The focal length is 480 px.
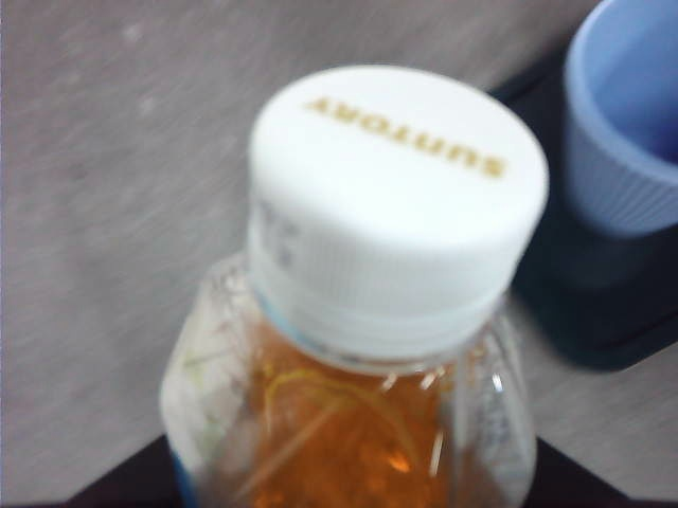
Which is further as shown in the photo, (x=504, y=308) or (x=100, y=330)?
(x=100, y=330)

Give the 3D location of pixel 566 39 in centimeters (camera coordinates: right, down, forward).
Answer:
(12.8, -12.6, 28.2)

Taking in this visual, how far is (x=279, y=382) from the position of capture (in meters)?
0.211

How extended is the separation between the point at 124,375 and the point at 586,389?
280 mm

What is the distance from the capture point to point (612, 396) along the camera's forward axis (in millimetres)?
237

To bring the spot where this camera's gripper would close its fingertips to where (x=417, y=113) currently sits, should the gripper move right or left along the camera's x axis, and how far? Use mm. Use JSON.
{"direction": "right", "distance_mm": 32}

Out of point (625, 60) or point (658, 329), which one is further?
point (658, 329)

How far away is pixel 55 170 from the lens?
1.243ft

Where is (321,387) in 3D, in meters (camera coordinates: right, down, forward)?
(-0.010, 0.050, 0.181)

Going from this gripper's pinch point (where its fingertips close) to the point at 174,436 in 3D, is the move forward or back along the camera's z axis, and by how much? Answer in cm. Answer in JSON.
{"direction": "back", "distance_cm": 3.7}

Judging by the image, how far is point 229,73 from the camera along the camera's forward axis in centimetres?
34.9

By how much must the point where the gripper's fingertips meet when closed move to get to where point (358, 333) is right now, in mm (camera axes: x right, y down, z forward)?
(5, 10, 119)

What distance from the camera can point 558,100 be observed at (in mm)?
273

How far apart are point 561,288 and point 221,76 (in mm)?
270

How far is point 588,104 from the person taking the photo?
15.9 centimetres

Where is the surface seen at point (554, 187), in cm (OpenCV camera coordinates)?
(11.3, -3.6, 26.2)

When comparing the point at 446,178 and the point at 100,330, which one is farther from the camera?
the point at 100,330

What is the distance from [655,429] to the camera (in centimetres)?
22.9

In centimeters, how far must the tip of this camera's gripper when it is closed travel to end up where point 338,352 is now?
10.6

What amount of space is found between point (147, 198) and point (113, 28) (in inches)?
6.28

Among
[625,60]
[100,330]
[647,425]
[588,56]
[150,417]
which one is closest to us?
[588,56]

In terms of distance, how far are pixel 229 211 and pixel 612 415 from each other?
0.252m

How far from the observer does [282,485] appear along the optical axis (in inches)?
3.82

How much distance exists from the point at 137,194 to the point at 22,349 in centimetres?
14.2

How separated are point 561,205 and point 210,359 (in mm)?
210

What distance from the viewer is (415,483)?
0.389 ft

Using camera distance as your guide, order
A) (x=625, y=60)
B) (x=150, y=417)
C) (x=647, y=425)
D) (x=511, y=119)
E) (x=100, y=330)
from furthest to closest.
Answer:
(x=100, y=330), (x=150, y=417), (x=511, y=119), (x=647, y=425), (x=625, y=60)
